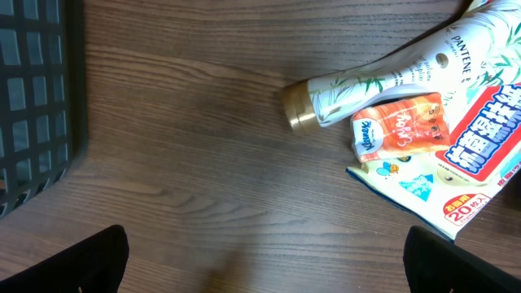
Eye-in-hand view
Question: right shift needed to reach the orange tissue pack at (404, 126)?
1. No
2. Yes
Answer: 2

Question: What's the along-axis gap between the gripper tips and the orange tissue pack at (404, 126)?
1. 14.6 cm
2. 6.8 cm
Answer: 1

